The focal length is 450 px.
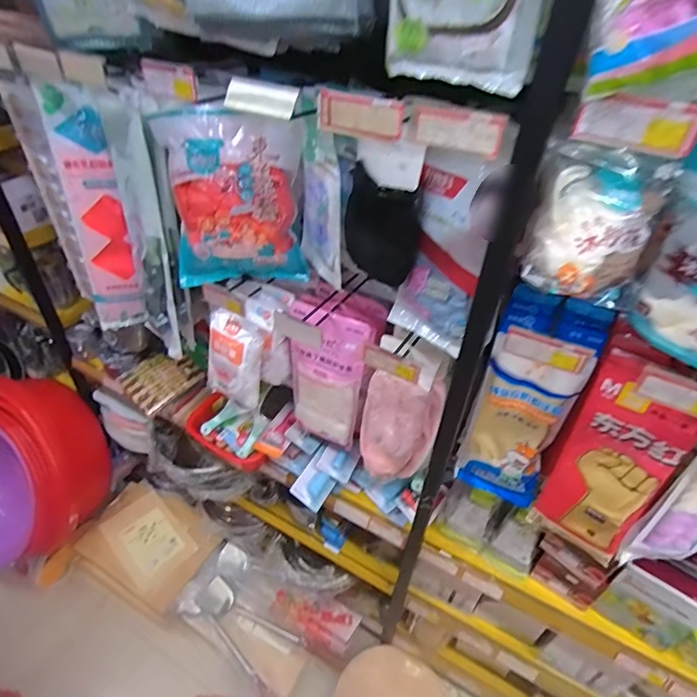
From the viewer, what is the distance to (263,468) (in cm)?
116.8

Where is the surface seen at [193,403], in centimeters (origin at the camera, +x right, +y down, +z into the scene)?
(-42.1, 15.0, 121.9)

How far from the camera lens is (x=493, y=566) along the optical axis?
96.2cm

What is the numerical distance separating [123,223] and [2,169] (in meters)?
0.493

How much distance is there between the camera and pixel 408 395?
0.819 metres

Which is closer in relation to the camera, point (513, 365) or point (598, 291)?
point (598, 291)

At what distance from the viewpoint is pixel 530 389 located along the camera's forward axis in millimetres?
711

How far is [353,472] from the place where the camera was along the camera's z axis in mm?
1076

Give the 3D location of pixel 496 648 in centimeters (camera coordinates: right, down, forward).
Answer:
(36.8, 75.0, 112.0)

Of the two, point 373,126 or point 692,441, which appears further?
point 692,441

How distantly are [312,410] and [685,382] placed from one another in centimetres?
70.0

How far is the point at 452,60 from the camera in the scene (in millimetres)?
486

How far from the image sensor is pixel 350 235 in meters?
0.717

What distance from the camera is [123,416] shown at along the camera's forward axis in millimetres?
1448

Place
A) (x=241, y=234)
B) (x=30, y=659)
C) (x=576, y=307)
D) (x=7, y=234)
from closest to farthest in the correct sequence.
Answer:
(x=576, y=307)
(x=241, y=234)
(x=7, y=234)
(x=30, y=659)

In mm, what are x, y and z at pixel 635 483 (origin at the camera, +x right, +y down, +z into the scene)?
(409, 192, 639)

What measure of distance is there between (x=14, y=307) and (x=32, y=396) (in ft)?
0.998

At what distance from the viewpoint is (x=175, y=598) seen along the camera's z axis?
1.370 metres

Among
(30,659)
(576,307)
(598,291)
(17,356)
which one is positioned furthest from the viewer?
(17,356)

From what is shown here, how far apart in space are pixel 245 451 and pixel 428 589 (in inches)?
23.02

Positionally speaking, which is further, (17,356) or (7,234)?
(17,356)

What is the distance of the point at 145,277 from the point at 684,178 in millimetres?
864

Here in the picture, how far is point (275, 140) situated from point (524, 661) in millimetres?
1277
